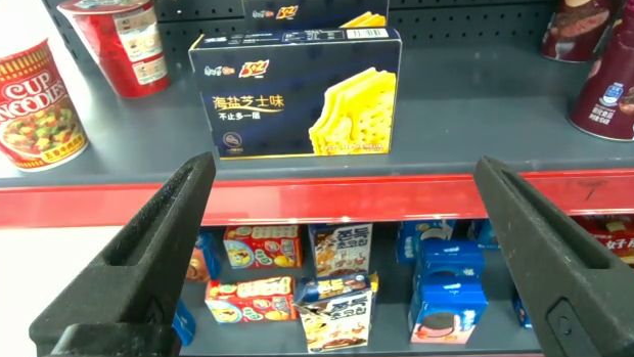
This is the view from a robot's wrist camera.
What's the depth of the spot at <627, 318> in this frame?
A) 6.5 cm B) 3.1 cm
A
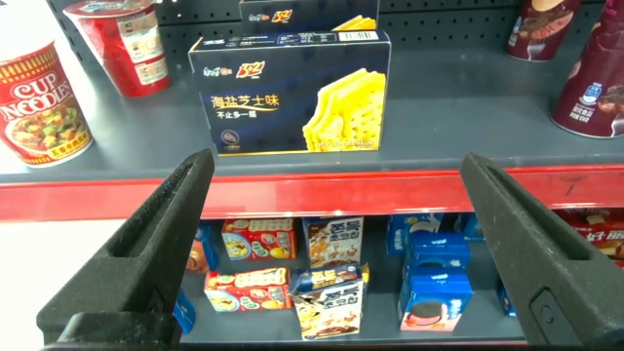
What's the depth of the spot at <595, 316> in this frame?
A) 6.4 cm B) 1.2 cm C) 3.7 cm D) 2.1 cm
A
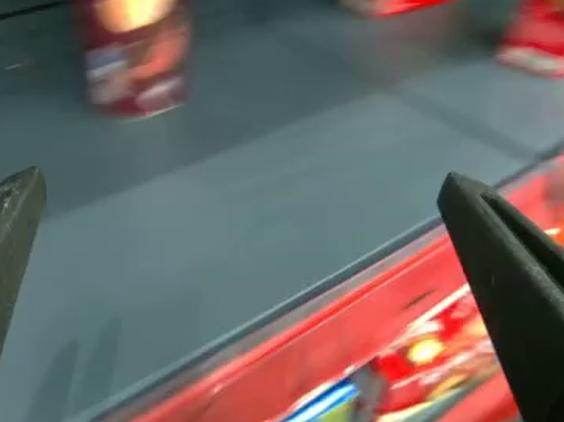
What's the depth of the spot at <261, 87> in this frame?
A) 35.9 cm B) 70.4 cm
A
